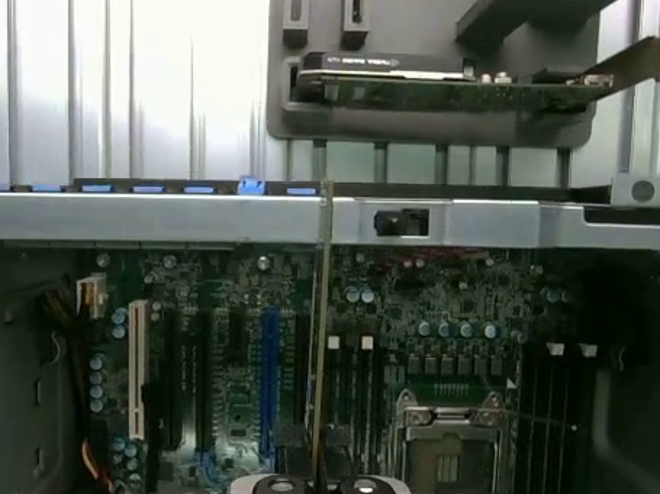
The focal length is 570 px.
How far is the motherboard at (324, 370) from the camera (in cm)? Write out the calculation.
Real span: about 27.4 cm
Edges: (88, 378), (520, 364)
Span in pixels = sqrt((520 - 88)^2 + (378 - 364)^2) = 432 px
Depth = focal length * real span / span in pixels = 570 * 27.4 / 432 = 36.2 cm
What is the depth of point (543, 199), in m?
0.35
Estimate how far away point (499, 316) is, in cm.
36.0
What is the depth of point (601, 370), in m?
0.36
